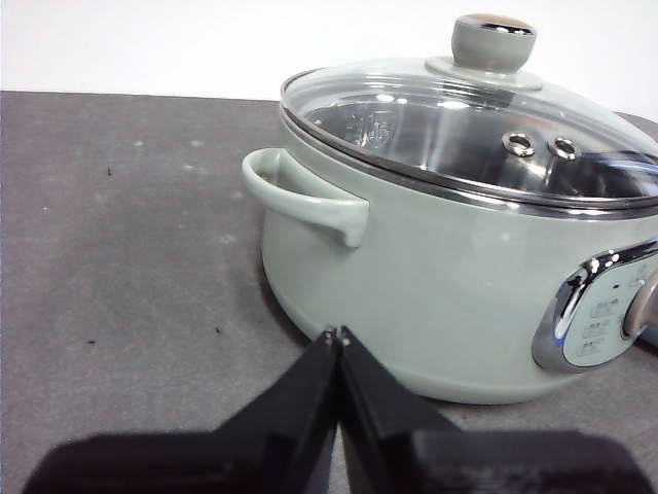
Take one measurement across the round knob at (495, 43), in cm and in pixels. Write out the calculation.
True span ~ 4.3 cm
Opposite edges: (452, 37), (530, 49)
Span in pixels = sqrt((530 - 452)**2 + (49 - 37)**2) = 79 px
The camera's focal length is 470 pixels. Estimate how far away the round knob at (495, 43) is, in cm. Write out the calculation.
Depth = focal length * true span / span in pixels = 470 * 4.3 / 79 = 25.6 cm
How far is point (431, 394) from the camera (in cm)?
25.8
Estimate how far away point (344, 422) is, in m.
0.109
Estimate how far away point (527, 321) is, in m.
0.226
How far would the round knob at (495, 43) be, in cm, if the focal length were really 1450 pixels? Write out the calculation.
Depth = focal length * true span / span in pixels = 1450 * 4.3 / 79 = 78.9 cm
